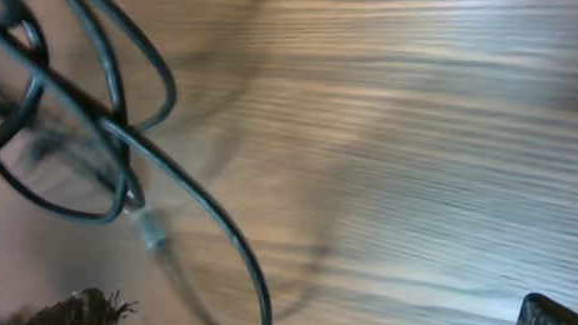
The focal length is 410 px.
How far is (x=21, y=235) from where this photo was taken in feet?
1.384

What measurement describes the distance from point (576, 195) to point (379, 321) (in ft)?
0.361

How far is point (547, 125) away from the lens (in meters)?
0.130

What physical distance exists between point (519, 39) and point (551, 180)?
0.165 ft

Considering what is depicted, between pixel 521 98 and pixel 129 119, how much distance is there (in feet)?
0.718

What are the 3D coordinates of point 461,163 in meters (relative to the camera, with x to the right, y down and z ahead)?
(0.066, 0.000, 0.151)

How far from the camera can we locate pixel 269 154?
8.04 inches

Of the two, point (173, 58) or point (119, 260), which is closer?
point (173, 58)

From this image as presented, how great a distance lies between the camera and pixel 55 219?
0.366 meters

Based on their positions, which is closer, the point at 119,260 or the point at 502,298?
the point at 502,298

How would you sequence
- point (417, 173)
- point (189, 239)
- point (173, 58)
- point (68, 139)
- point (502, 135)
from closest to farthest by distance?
point (502, 135), point (417, 173), point (173, 58), point (189, 239), point (68, 139)

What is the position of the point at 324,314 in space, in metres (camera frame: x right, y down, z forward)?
(0.020, 0.083, 0.219)

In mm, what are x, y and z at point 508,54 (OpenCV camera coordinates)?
(74, -36, 130)

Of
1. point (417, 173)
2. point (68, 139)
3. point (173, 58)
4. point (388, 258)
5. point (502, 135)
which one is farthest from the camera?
point (68, 139)

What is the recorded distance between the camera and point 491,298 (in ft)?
0.529

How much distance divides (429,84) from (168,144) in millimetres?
159

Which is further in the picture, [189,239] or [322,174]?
[189,239]

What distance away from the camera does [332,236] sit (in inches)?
7.81

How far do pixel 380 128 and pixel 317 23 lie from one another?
0.051 m

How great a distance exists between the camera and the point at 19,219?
41.2cm

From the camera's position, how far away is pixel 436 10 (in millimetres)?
139

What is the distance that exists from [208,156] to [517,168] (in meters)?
0.156

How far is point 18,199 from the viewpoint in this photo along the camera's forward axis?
1.305 feet
